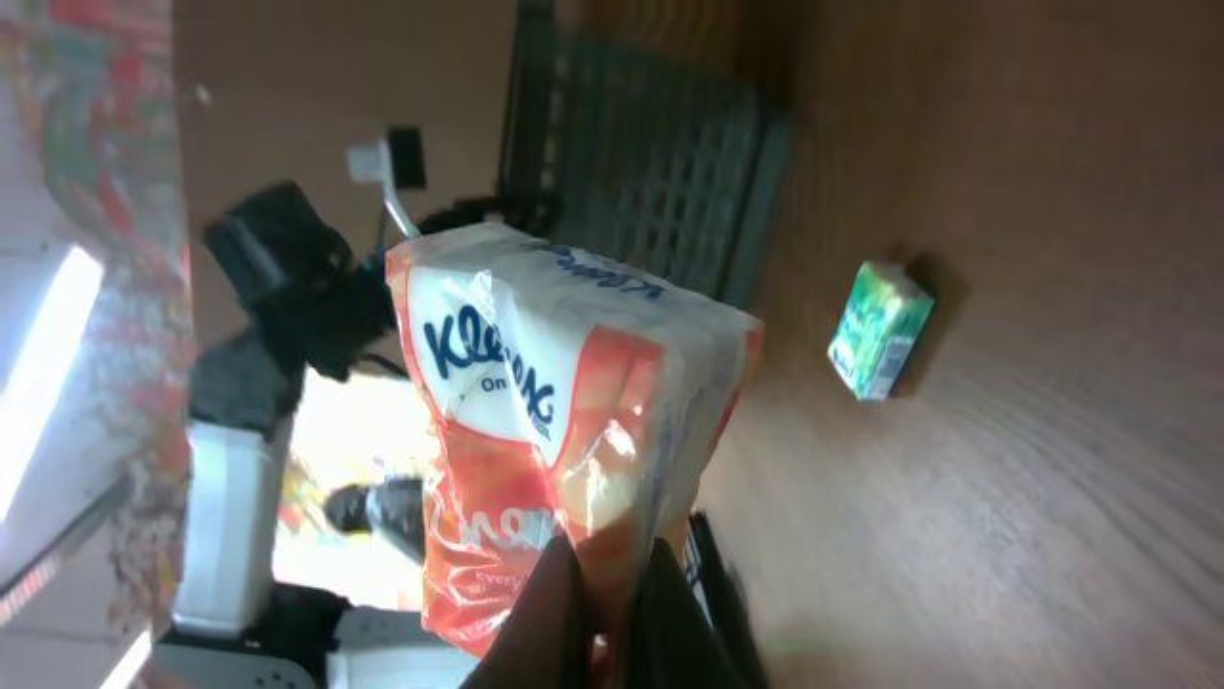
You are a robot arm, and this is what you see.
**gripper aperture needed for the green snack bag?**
Approx. 1.8in

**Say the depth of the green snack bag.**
Approx. 14.7in

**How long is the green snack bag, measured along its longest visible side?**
Approx. 3.1in

